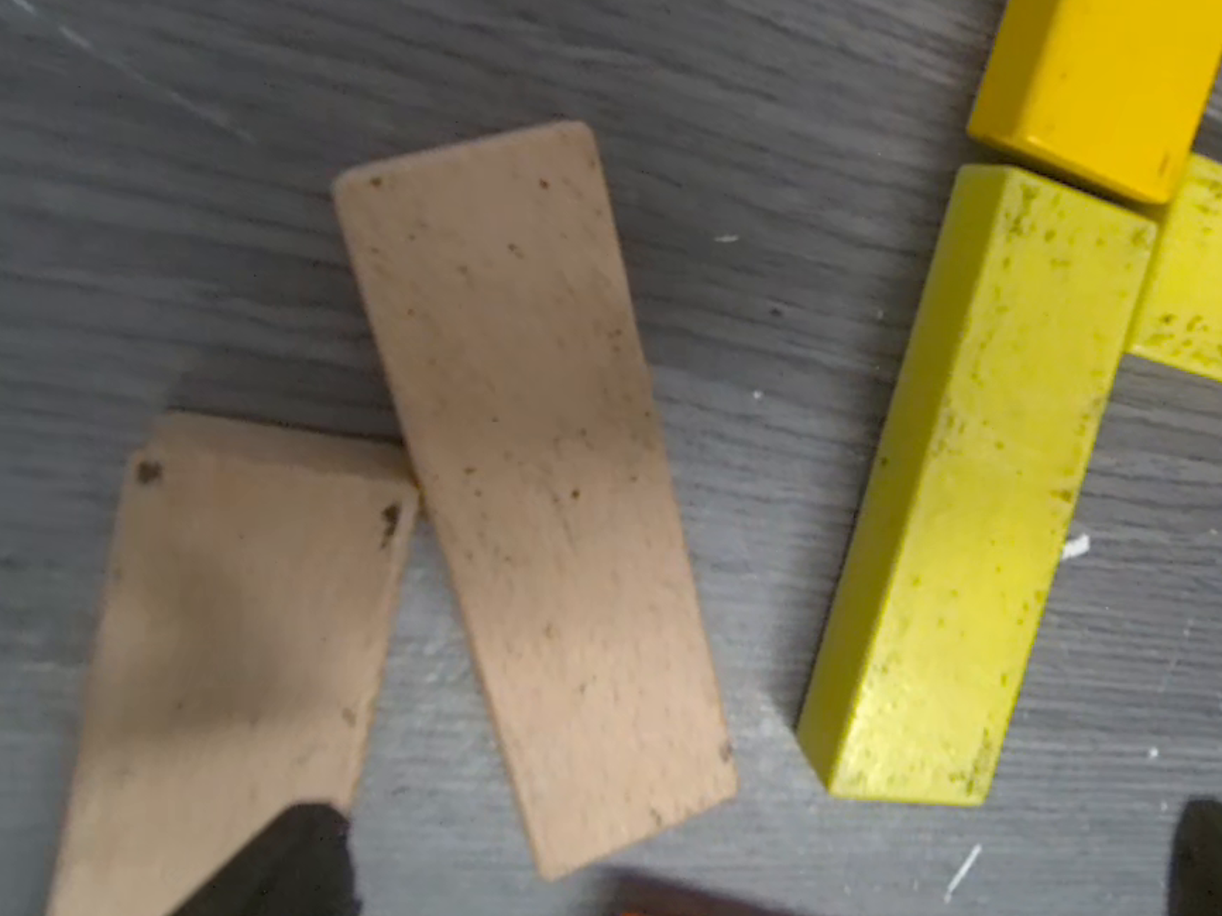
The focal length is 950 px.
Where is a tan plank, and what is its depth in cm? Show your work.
Location: (479, 227)
Edges: (458, 145), (622, 846)
Size in pixels = √((622 − 458)² + (846 − 145)²) = 720 px
Physical size ≈ 8.7 cm
Depth = focal length × physical size ÷ size in pixels = 950 × 8.7 ÷ 720 = 11.5 cm
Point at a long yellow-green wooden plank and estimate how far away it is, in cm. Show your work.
Location: (1035, 280)
Edges: (883, 799), (1062, 187)
Size in pixels = √((1062 − 883)² + (799 − 187)²) = 638 px
Physical size ≈ 8.7 cm
Depth = focal length × physical size ÷ size in pixels = 950 × 8.7 ÷ 638 = 13.0 cm
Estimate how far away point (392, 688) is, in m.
0.127
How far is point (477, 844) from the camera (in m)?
0.135
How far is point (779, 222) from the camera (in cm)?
13.4
